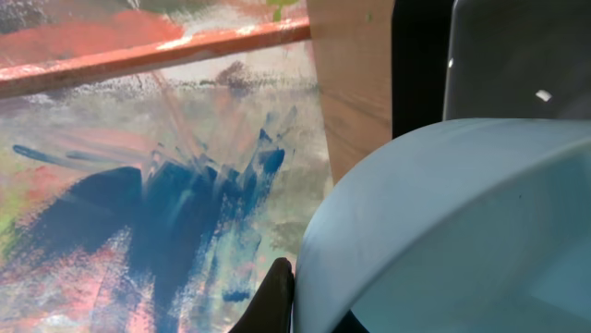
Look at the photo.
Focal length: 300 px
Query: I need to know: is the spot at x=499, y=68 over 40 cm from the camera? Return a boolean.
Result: False
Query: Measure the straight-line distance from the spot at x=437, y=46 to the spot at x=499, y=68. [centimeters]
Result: 4.9 cm
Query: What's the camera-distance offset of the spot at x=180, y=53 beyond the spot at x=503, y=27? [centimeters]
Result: 31.9 cm
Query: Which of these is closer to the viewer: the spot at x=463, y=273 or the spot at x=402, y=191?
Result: The spot at x=402, y=191
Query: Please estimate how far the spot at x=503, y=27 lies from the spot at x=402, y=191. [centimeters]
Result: 16.0 cm
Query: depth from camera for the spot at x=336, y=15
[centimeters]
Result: 38.7 cm
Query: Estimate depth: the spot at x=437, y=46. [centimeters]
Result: 21.1 cm
